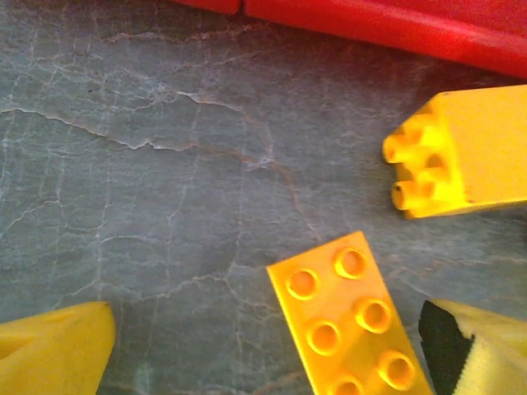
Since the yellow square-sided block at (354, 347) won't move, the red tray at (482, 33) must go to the left in the image to meet it.
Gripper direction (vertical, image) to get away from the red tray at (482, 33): down.
